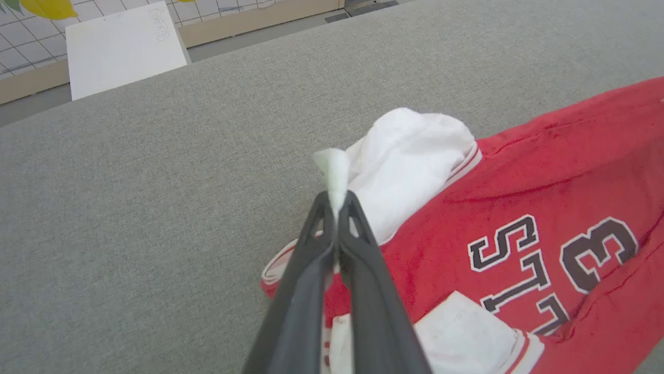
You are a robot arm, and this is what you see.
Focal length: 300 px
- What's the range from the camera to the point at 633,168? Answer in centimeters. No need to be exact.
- It's about 27 cm away.
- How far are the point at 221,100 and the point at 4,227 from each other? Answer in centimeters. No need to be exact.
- Roughly 20 cm in a straight line.
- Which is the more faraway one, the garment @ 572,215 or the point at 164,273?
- The more distant is the garment @ 572,215.
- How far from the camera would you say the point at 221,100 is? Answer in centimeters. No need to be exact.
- That's 28 cm.
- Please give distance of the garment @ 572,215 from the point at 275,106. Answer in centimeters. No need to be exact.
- 28 cm
